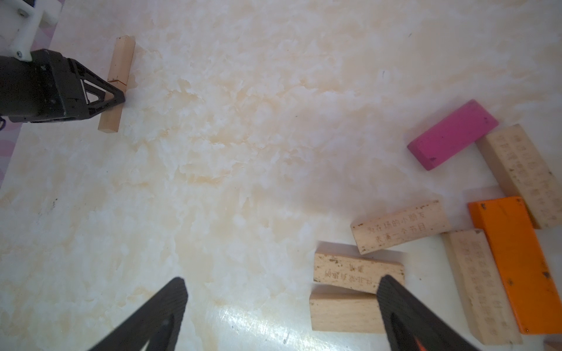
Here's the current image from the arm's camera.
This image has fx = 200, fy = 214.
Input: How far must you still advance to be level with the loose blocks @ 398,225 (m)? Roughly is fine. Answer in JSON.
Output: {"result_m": 0.07}
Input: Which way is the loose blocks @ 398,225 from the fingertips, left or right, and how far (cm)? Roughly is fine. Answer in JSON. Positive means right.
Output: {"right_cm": 10}
